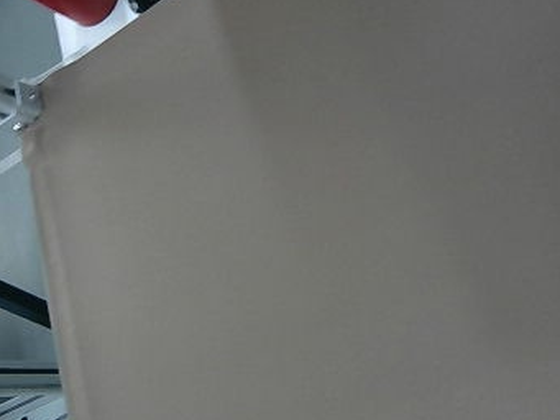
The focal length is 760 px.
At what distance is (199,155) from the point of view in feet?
1.69

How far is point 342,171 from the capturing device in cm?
46.5

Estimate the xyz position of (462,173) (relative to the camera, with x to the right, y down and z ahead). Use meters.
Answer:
(0.101, -0.021, 0.433)

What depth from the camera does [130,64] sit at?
55.6 centimetres

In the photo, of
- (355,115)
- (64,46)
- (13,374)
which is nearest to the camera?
(355,115)

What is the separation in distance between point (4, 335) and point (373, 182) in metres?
1.27

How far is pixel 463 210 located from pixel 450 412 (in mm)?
108

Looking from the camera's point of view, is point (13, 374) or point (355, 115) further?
point (13, 374)

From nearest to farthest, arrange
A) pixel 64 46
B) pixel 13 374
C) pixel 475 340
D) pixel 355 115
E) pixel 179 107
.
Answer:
pixel 475 340 < pixel 355 115 < pixel 179 107 < pixel 64 46 < pixel 13 374

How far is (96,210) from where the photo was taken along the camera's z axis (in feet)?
1.79

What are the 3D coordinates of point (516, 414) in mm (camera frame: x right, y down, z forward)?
(118, 103, 398)

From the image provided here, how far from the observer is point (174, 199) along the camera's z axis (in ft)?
1.69

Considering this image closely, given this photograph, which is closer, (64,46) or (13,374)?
(64,46)

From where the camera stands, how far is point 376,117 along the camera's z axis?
46.1 cm

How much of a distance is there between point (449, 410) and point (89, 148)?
1.018 ft

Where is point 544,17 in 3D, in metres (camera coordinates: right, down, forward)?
(0.145, -0.107, 0.426)

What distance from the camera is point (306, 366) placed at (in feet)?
1.49

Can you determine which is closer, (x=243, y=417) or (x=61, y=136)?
(x=243, y=417)

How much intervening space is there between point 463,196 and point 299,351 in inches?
5.19

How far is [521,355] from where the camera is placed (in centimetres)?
40.3

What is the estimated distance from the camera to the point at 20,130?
584 mm

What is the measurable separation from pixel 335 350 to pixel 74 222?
22.1 cm

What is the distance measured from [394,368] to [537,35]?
0.656ft
